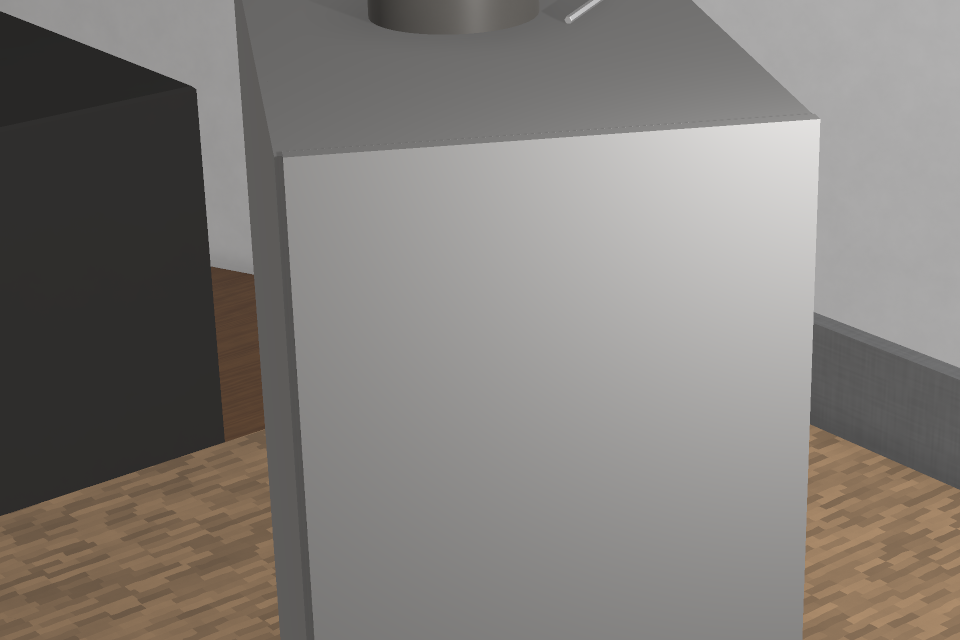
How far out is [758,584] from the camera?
991mm

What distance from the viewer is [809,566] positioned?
1710mm

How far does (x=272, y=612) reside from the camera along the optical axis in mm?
1665

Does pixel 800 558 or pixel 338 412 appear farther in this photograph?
pixel 800 558

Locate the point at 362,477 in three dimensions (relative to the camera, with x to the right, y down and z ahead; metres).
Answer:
(-0.052, 0.070, 0.939)

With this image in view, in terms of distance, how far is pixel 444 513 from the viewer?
3.123 ft

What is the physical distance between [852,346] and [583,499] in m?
0.976

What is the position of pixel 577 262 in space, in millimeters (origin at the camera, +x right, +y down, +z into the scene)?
(42, -25, 916)

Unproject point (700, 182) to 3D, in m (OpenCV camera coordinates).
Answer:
(0.095, -0.060, 0.911)

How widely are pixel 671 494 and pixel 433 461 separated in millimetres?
113

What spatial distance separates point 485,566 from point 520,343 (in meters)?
0.111

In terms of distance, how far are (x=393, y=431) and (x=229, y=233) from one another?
322.4 cm

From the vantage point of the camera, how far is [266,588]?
1.701 m

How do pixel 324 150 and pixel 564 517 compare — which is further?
pixel 564 517

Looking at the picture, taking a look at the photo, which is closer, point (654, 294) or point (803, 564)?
point (654, 294)

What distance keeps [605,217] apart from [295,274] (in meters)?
0.136

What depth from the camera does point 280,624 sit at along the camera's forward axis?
56.88 inches

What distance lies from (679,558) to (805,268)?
150mm

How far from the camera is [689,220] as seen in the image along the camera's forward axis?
0.917m

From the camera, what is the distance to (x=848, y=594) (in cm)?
166.6

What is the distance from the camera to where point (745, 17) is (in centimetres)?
340.6
